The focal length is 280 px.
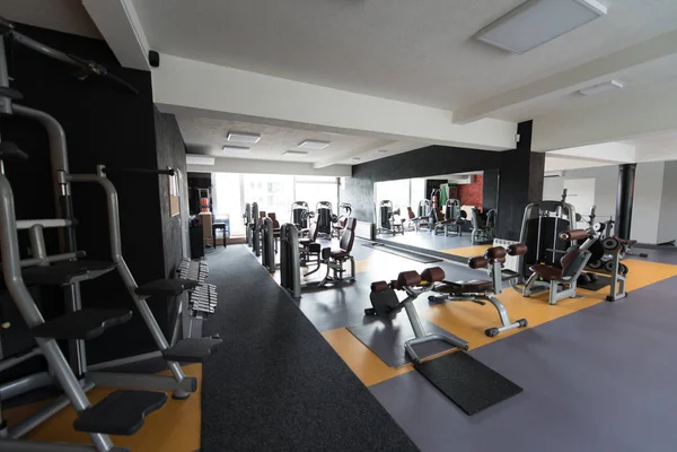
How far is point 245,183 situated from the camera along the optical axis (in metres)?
9.53

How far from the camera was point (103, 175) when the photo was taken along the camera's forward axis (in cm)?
183

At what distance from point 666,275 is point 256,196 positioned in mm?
10007

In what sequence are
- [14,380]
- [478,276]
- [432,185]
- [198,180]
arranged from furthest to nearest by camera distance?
[432,185] → [198,180] → [478,276] → [14,380]

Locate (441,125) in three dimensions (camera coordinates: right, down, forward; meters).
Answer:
(1.39, -1.34, 3.79)

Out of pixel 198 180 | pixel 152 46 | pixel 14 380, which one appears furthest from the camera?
pixel 198 180

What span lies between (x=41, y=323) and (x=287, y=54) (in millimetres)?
2318

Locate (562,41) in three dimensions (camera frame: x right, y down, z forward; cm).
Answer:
(173, -142, 217)

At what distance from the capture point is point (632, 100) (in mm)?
3328

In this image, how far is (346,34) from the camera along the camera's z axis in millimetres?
2059

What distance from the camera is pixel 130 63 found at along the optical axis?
81.4 inches

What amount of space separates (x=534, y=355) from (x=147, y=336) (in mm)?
3104

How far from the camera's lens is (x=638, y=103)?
3293 millimetres

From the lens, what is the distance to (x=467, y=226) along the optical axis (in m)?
9.27

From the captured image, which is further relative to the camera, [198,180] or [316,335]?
[198,180]

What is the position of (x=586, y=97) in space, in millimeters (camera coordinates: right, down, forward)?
(2919, -1509, 3320)

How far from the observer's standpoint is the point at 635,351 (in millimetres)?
2338

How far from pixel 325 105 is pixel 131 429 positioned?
9.55 feet

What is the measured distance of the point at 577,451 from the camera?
142 centimetres

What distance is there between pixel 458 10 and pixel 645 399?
108 inches

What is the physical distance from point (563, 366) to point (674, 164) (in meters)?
8.48

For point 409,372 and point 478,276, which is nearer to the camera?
point 409,372

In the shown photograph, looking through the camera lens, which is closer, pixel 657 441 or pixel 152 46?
pixel 657 441
